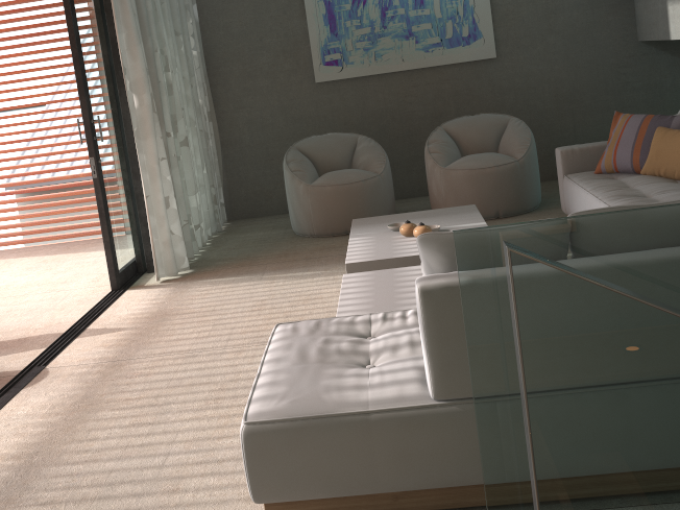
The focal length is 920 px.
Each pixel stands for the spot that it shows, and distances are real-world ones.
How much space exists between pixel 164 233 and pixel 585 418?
4781 mm

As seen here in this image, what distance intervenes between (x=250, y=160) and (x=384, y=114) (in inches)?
54.2

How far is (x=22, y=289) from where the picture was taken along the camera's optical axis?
7.28 m

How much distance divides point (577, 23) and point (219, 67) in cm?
340

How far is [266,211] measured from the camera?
29.7 ft

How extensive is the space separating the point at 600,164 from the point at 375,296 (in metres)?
2.49

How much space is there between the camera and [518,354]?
2.16m

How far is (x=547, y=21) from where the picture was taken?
28.0 feet

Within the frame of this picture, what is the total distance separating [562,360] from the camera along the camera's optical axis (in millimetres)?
2394

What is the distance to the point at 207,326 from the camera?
543cm

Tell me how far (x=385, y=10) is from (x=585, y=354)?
6680 millimetres

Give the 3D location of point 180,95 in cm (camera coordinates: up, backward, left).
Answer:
(134, -761, 134)

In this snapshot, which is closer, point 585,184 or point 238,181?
point 585,184

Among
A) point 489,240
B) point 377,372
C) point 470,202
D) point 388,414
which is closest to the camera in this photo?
point 489,240

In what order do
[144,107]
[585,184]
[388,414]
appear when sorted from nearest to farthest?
[388,414]
[585,184]
[144,107]

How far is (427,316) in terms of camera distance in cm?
281

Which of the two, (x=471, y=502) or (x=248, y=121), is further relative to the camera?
(x=248, y=121)

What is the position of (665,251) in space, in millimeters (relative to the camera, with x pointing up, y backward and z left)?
(11, -2321, -801)

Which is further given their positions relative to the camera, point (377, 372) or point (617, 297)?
point (377, 372)

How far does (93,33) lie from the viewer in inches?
266

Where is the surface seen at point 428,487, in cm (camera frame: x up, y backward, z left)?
(-71, -293, -27)

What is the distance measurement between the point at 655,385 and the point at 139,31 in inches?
203

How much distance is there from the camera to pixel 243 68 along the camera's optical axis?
28.7ft
